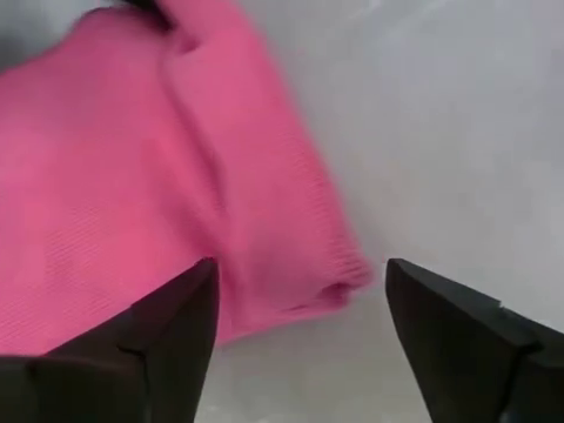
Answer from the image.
Between the surface at <463, 253> and the surface at <428, 310>, the nearer to the camera turns out to be the surface at <428, 310>.
Between the surface at <443, 297> and the surface at <340, 389>, the nearer to the camera turns out to be the surface at <443, 297>.
Between the surface at <209, 221> and the surface at <160, 334>, the nearer to the camera turns out to be the surface at <160, 334>.
The distance of the surface at <443, 297> from the surface at <463, 253> is about two inches.
The camera is separated from the surface at <254, 396> by five inches.
